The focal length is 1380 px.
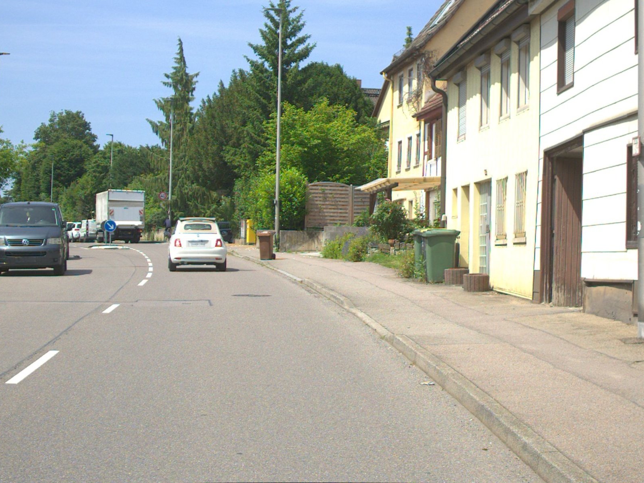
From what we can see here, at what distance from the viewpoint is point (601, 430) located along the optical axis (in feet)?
29.6

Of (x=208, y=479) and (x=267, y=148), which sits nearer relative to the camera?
(x=208, y=479)

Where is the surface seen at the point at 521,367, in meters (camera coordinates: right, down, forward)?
(1.84, 1.15, 12.75)

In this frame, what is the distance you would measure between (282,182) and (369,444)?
1911 inches

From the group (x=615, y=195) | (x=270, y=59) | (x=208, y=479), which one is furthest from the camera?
(x=270, y=59)

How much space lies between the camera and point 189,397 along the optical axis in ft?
38.0

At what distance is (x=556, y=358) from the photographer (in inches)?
532

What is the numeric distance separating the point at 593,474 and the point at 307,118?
54.8 metres

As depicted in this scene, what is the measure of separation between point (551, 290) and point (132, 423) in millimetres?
12426

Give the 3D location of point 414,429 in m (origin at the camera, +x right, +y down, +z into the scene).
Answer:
(0.67, 1.36, 10.05)

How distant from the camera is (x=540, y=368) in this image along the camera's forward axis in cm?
1271

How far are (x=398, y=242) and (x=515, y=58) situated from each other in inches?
597

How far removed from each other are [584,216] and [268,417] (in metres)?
11.9

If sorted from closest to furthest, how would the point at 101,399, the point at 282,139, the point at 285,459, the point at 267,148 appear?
the point at 285,459 < the point at 101,399 < the point at 282,139 < the point at 267,148

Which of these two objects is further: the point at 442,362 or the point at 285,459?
the point at 442,362

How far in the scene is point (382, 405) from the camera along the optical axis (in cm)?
1119

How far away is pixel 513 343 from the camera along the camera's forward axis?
14997 mm

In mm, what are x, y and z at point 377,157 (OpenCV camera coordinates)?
(2525, -3787, 62386)

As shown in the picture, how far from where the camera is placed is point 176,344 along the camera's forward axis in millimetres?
15972

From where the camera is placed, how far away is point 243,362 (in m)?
14.2

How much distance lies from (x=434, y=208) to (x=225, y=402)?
3003cm

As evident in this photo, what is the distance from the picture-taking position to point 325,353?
1538 cm

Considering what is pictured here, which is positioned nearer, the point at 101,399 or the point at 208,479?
the point at 208,479
